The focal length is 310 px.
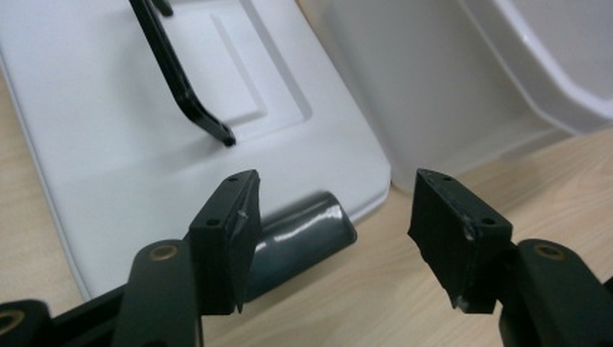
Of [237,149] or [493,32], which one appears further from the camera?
[237,149]

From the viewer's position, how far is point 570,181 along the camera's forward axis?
0.930ft

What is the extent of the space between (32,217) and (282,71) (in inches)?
6.31

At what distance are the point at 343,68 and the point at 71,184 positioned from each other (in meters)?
0.179

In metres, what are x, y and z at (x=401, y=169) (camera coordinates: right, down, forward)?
(0.063, -0.003, 0.209)

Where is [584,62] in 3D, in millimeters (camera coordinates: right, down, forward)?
(195, -78, 219)

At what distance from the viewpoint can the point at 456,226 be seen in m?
0.078

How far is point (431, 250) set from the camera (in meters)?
0.091

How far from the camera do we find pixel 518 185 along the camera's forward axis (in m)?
0.264

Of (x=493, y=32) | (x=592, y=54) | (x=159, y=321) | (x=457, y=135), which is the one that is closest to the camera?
(x=159, y=321)

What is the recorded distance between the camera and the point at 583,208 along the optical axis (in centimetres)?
27.6

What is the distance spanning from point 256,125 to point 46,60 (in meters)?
0.116

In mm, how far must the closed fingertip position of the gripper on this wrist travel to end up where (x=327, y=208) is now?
52

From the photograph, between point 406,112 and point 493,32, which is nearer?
point 493,32

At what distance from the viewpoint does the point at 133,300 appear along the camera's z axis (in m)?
0.056

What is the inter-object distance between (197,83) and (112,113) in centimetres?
4.9

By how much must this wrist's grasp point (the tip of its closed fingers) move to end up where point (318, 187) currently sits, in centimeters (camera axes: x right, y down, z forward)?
(-0.3, 0.0, 6.7)

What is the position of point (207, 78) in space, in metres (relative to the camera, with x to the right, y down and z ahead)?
(-0.060, -0.057, 0.188)

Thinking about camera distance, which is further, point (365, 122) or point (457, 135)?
point (365, 122)

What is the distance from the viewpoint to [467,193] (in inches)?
3.40

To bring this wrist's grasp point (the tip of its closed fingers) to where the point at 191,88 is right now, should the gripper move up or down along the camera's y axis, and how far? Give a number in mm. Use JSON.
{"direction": "up", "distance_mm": 45}

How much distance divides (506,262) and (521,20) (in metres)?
0.093

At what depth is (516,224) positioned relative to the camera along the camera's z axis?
0.814 feet

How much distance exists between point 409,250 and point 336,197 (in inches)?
3.06

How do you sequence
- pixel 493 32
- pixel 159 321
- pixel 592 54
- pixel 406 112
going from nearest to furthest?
pixel 159 321
pixel 493 32
pixel 406 112
pixel 592 54

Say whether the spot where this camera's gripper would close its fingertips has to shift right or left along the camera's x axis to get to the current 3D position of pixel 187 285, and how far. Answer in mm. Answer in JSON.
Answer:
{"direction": "left", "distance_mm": 32}

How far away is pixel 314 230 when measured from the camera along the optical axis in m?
0.157
